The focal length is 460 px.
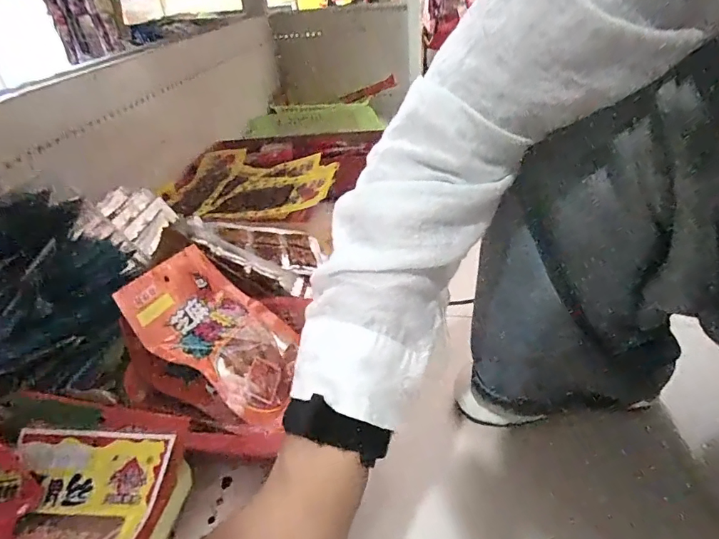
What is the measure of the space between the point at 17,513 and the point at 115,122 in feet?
1.786

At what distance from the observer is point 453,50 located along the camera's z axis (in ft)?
0.847

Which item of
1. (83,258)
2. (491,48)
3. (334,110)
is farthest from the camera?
(334,110)

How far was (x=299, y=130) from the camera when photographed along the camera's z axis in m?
1.060

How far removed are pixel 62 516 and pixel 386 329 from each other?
0.238m

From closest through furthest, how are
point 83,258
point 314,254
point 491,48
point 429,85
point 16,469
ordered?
point 491,48 → point 429,85 → point 16,469 → point 83,258 → point 314,254

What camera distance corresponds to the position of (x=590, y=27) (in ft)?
0.699

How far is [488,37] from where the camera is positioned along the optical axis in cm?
23.9

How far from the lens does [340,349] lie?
25.5cm

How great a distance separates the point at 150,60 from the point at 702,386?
0.855 m

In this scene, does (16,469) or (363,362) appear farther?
(16,469)

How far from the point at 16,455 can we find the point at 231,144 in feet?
2.045

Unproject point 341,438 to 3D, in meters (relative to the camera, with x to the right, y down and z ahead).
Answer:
(-0.010, 0.092, 0.248)

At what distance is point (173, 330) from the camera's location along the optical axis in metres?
0.365

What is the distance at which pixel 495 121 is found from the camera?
248 millimetres

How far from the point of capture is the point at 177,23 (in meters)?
1.031

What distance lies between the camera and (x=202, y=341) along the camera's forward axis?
369mm

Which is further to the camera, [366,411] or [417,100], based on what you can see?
[417,100]

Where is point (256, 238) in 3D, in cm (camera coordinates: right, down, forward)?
(-12.4, -3.7, 55.0)

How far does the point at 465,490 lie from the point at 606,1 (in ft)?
1.511

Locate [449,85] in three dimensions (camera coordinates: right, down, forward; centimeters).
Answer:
(5.0, -10.3, 25.5)

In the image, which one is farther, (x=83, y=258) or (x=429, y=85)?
(x=83, y=258)

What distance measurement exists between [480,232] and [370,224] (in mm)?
73
